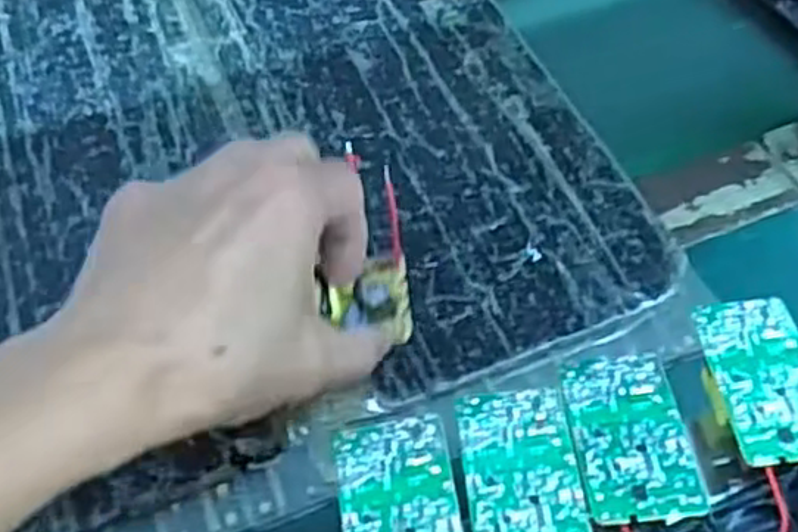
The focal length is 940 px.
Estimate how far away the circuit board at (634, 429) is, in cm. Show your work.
Endpoints: (614, 356), (654, 521)
Physical size ~ 5.7 cm
Apparent size = sqrt((654 - 614)**2 + (521 - 356)**2) = 170 px
Depth = focal length * physical size / apparent size = 940 * 5.7 / 170 = 31.5 cm
